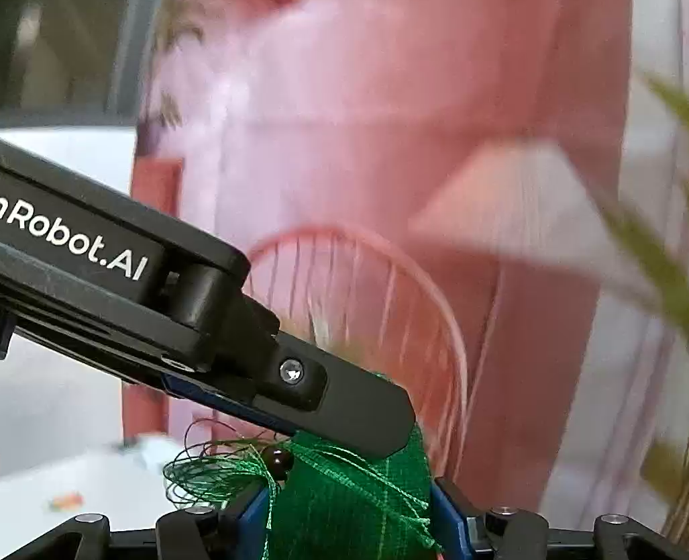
**Where along the depth axis is pixel [661, 5], counting from the camera?**
About 15.5 inches

**Which is the more distant of pixel [310, 75] and pixel [459, 10]?**
Pixel [310, 75]

**From the camera, how far is pixel [478, 532]?**
About 3.5 inches

**Tell me how far into the scene pixel [338, 217] sits, measured from the camera.**
About 25.5 inches

**What depth does the camera see pixel [421, 60] at?**
About 22.3 inches

